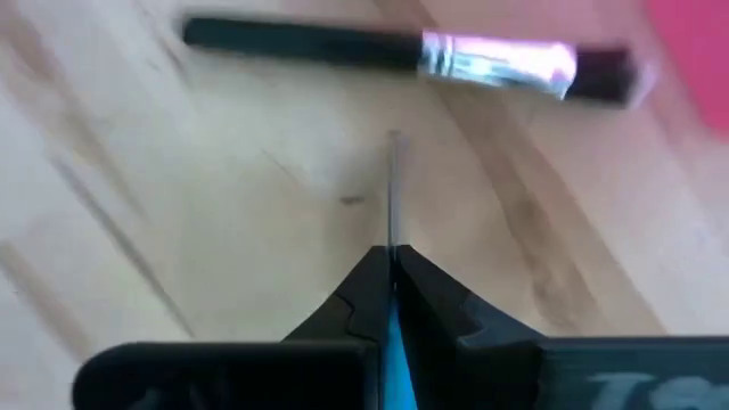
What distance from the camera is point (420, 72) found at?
117 mm

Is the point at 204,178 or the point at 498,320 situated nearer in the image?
the point at 498,320

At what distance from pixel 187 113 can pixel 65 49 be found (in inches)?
1.77

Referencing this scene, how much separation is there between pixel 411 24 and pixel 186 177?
0.297 ft

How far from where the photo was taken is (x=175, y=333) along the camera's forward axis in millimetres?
138

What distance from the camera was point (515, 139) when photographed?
0.402 ft

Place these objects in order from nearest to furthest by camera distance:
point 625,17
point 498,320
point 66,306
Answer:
point 498,320 → point 625,17 → point 66,306

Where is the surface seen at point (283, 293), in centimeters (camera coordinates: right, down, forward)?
(-2.8, 3.3, 13.4)

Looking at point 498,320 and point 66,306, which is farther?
point 66,306

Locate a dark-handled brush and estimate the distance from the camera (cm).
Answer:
(411, 51), 11.2 cm

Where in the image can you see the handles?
[393, 336]

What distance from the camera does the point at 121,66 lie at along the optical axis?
12.2 cm

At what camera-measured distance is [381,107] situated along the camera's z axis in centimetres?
12.2

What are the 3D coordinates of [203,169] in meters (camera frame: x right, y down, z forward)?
(-0.054, -0.011, 0.127)

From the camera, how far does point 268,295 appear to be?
0.440 feet

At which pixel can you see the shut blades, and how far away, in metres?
(393, 188), 0.126 metres

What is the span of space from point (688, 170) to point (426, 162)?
0.285ft

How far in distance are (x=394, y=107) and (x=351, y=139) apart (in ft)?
0.058

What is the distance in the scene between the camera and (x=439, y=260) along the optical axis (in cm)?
13.0

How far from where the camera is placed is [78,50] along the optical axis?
122 mm
